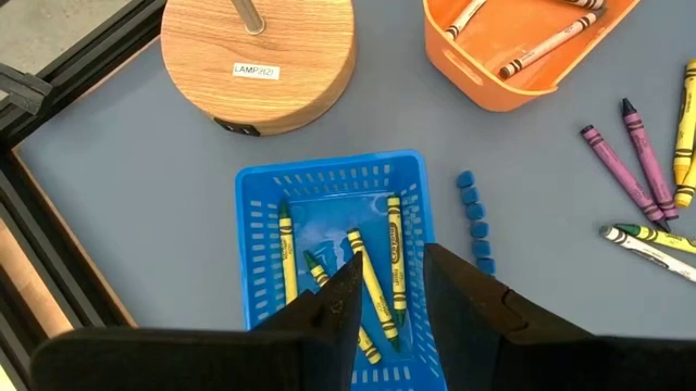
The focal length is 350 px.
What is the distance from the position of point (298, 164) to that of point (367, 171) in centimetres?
4.3

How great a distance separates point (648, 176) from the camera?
248mm

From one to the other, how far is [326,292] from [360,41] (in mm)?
247

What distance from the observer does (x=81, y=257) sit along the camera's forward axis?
0.27 metres

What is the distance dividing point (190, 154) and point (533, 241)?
264 millimetres

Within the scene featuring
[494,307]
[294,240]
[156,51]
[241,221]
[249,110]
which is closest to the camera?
[494,307]

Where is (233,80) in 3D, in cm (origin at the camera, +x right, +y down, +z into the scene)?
(-8.1, -8.1, 24.1)

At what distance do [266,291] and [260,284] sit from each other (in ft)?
0.03

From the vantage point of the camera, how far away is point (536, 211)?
0.833 ft

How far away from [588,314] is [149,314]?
31.9cm

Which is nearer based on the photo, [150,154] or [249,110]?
[249,110]

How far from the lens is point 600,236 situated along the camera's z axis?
0.819 ft

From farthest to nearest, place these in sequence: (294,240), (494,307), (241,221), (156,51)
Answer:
(156,51), (294,240), (241,221), (494,307)

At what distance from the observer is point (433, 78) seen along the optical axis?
0.878 ft

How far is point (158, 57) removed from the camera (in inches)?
11.05

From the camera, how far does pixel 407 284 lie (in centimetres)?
24.7

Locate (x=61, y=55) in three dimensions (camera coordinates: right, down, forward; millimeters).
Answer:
(-223, -111, 269)

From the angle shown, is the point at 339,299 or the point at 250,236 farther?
the point at 250,236

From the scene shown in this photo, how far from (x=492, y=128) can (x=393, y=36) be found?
10.4cm

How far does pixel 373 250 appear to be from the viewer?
0.26m

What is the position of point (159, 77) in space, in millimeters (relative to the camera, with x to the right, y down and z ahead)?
(-153, -97, 279)

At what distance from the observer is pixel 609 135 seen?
25.6 cm

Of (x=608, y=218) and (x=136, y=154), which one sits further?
(x=136, y=154)
